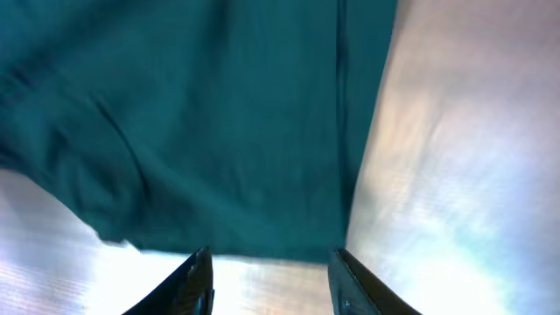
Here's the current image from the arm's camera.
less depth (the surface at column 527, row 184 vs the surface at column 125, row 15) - The surface at column 527, row 184.
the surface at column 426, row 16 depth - 19 centimeters.
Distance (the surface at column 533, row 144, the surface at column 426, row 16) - 11 centimeters.
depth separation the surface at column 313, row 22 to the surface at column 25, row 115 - 7 centimeters.
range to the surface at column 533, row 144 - 19 centimeters.
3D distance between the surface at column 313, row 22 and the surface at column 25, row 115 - 28 centimeters.
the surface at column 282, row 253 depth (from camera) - 24 centimeters.
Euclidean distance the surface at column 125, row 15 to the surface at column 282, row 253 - 24 centimeters.
